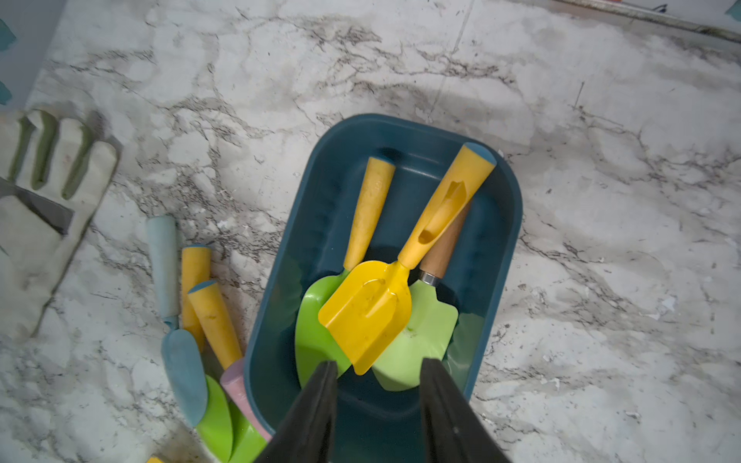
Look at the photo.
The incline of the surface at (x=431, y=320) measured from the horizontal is 5°.
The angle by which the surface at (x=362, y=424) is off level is 82°.
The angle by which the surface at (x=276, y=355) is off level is 76°.
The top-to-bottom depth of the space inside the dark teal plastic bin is 6.2 centimetres.
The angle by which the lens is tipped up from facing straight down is 10°.
